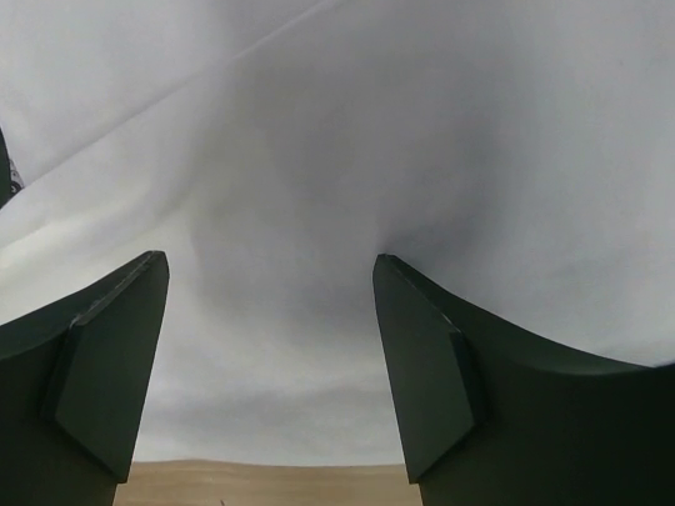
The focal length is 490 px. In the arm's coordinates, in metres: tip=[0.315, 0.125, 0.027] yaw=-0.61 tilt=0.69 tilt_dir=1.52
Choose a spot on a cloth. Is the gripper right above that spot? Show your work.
Cloth: at (276, 99)
Where the gripper would land: (286, 250)
Offset right in the image ≈ -0.003 m
Offset up in the image ≈ 0.049 m
Image right, in the arm's axes = (cos(yaw), sin(yaw)) = (cos(-0.61), sin(-0.61)) = (0.820, -0.573)
Image up, in the arm's axes = (-sin(yaw), cos(yaw)) = (0.573, 0.820)
Move = offset right × image right + offset up × image up = -0.003 × (0.820, -0.573) + 0.049 × (0.573, 0.820) = (0.026, 0.042) m
Goal = tip + move = (0.315, 0.125) + (0.026, 0.042) = (0.341, 0.167) m
Distance to move = √(0.026² + 0.042²) = 0.049 m
Lined up (within 0.02 m)? 0.049 ≥ 0.02, so no
